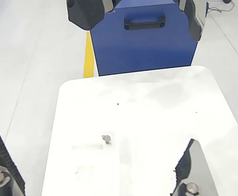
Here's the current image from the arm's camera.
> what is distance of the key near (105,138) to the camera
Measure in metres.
0.528 metres
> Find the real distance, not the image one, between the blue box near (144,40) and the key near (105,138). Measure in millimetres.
423 millimetres
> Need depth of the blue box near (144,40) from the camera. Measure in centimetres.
74.3 centimetres
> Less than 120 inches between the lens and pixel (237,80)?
yep
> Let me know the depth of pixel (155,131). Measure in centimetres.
57.6 centimetres
